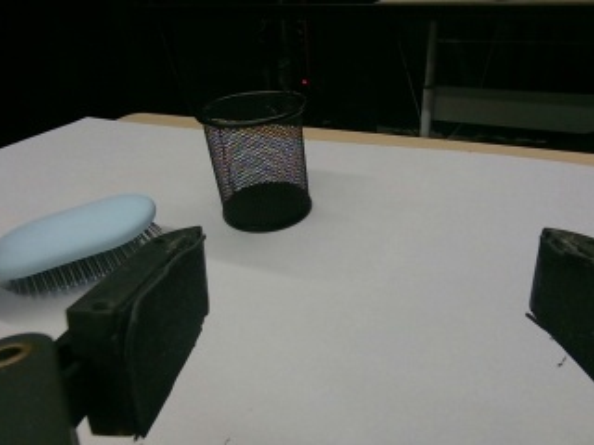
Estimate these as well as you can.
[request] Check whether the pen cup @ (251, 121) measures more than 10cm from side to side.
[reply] nope
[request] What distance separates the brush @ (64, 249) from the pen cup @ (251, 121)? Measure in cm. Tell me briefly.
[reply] Around 15.8cm.
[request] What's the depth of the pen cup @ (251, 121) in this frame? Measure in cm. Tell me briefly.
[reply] 29.2cm, roughly.
